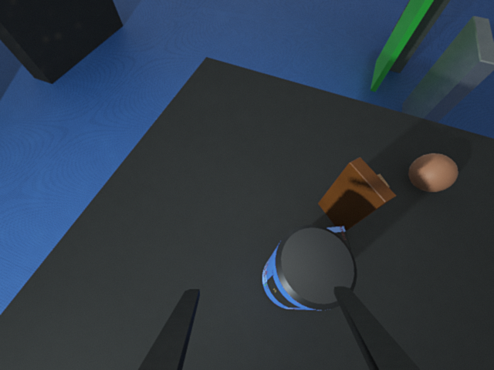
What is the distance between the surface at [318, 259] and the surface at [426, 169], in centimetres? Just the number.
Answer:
25.3
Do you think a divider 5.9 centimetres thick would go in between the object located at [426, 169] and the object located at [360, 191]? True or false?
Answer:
true
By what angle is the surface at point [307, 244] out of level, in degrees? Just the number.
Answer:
0
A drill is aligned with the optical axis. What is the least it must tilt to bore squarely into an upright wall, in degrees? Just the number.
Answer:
62
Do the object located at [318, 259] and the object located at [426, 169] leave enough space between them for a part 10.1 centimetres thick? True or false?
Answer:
true
